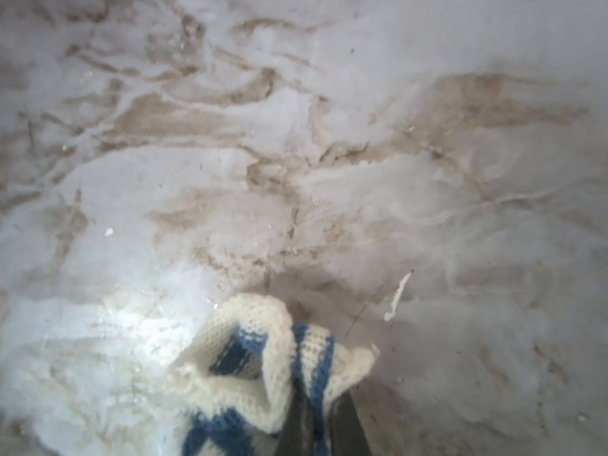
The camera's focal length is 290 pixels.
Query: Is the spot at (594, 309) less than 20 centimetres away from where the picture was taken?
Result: Yes
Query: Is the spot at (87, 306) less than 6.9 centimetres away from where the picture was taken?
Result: No
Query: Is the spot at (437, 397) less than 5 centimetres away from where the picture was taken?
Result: No
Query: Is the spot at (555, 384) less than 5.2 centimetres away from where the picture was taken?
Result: No
